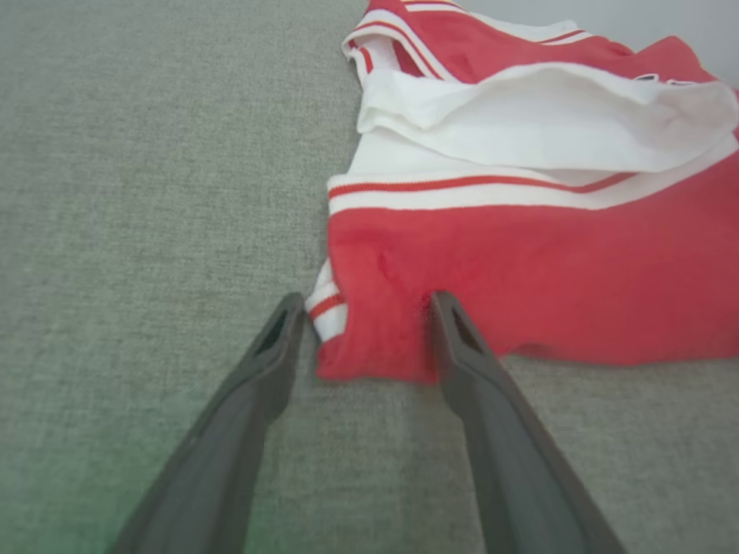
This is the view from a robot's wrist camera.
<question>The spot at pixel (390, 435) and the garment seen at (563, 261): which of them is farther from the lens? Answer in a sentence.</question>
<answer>Measured from the camera, the farther of the spot at pixel (390, 435) and the garment seen at (563, 261) is the garment seen at (563, 261).</answer>
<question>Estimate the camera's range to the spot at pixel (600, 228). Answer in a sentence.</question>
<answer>In camera coordinates, the spot at pixel (600, 228) has a depth of 12.4 centimetres.</answer>
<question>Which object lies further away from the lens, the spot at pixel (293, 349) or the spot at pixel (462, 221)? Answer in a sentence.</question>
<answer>Of the spot at pixel (293, 349) and the spot at pixel (462, 221), the one sitting further away is the spot at pixel (462, 221).</answer>
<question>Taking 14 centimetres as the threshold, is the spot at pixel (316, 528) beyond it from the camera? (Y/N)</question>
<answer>N</answer>
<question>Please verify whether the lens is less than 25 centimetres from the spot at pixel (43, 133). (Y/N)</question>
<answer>Y</answer>
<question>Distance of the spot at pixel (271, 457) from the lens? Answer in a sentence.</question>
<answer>Seen from the camera, the spot at pixel (271, 457) lies at a depth of 8.8 centimetres.</answer>
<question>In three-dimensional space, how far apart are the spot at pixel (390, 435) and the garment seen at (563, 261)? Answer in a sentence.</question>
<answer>Measured point to point, the spot at pixel (390, 435) and the garment seen at (563, 261) are 7.6 centimetres apart.</answer>
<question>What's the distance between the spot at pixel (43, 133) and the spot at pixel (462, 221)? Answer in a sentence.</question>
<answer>The actual distance between the spot at pixel (43, 133) and the spot at pixel (462, 221) is close to 14.5 centimetres.</answer>
